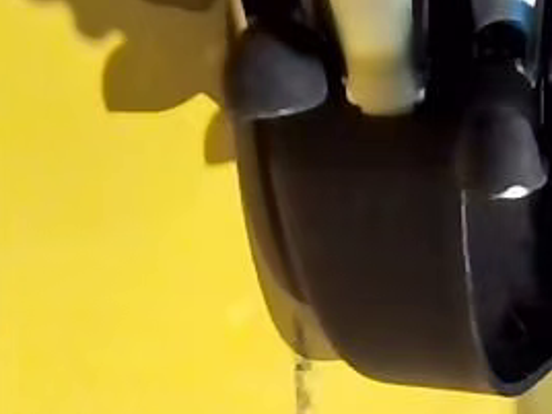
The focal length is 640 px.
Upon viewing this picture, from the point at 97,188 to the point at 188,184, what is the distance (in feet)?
0.053

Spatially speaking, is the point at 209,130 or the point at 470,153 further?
the point at 209,130

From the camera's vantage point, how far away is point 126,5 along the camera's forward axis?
0.104 m

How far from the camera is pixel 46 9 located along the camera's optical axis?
9.5cm

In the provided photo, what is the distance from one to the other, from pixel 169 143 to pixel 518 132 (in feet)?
0.180

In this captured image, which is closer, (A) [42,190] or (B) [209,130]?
(A) [42,190]

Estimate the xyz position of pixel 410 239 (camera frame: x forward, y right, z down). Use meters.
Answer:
(0.104, 0.022, 0.005)

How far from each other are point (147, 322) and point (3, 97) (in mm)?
38

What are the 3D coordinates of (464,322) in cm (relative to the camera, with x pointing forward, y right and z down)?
(10.8, 3.2, 2.0)

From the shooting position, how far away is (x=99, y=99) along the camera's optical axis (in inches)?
3.96

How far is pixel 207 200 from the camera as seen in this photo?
115 mm

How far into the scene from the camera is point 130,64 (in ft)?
0.341

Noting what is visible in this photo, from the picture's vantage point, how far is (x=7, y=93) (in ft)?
0.298

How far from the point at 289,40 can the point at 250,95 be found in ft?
0.033

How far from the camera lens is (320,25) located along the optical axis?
0.317 ft

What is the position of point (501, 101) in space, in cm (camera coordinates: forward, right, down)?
(8.8, 3.2, -1.5)

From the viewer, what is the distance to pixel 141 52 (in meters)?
0.105

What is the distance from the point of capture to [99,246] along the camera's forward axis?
0.101m

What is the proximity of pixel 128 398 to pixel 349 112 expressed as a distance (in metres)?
0.055

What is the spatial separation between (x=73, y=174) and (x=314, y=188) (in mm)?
35
